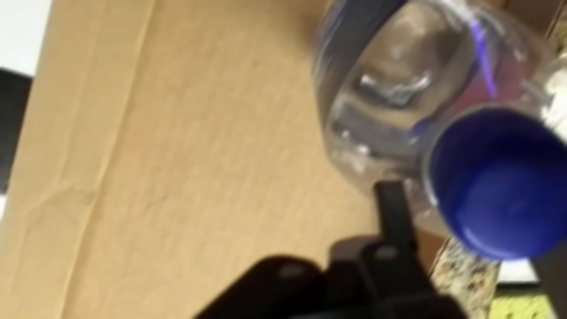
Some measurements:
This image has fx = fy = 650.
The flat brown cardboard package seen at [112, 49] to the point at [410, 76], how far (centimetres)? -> 14.4cm
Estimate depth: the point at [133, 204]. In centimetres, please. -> 33.5cm
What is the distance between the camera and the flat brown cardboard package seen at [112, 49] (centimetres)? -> 28.1cm
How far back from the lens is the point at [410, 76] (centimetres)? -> 18.7cm
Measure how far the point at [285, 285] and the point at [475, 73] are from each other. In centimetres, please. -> 9.4cm
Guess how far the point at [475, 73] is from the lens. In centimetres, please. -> 17.8cm
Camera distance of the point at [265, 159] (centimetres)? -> 33.2cm
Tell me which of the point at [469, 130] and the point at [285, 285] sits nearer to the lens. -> The point at [285, 285]
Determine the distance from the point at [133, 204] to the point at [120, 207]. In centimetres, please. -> 0.6cm
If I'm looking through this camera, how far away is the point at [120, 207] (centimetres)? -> 33.5cm
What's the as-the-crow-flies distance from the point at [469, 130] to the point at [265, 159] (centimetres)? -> 19.2cm
